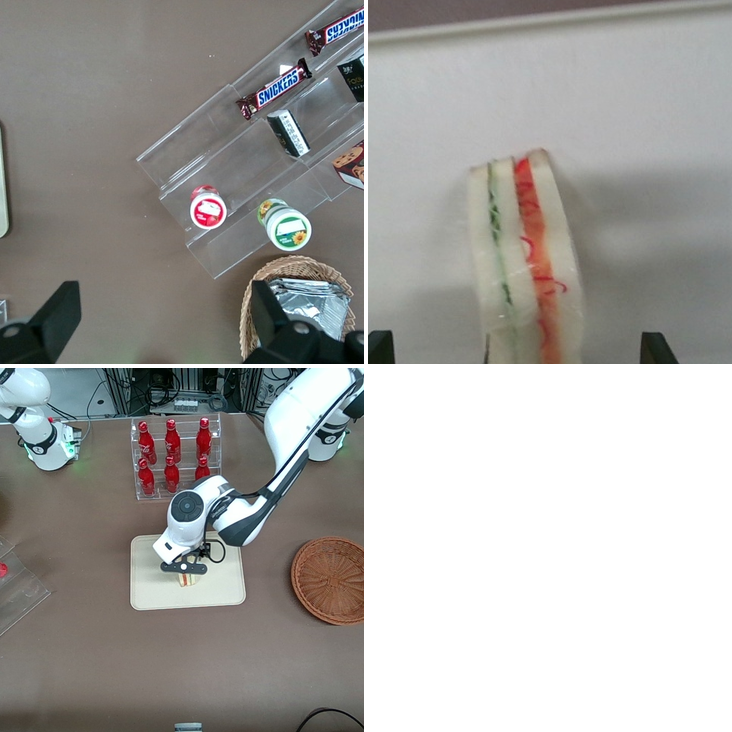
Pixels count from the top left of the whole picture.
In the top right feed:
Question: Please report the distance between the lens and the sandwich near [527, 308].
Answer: about 0.196m

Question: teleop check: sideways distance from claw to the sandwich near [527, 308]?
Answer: right 0.001m

